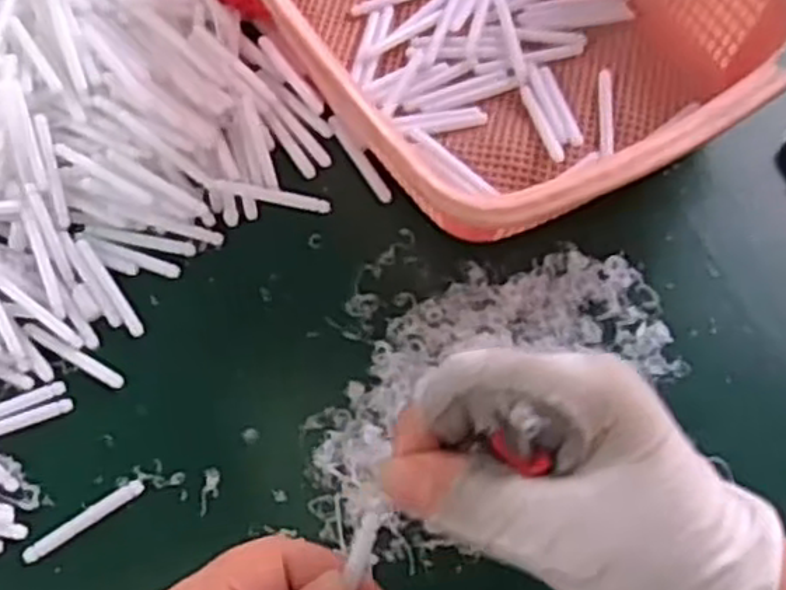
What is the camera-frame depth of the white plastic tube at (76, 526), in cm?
41.1
